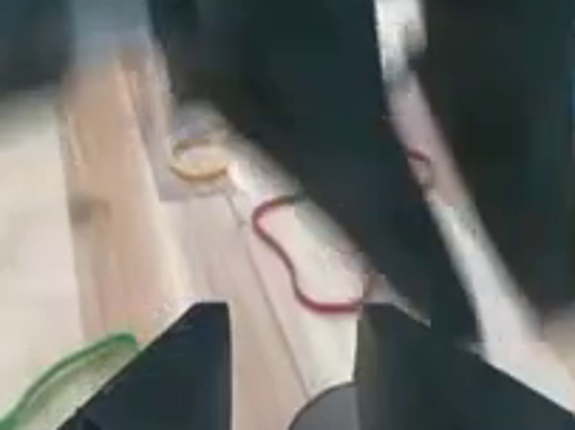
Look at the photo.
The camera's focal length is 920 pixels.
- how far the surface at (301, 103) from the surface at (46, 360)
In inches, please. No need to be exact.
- 9 in
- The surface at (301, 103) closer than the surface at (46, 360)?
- yes
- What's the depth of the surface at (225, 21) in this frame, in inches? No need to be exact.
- 6 in
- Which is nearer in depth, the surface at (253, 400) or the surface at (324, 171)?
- the surface at (324, 171)
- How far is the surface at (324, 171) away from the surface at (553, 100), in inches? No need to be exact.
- 2 in
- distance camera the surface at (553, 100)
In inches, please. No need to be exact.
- 7 in
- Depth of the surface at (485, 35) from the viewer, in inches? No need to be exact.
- 7 in
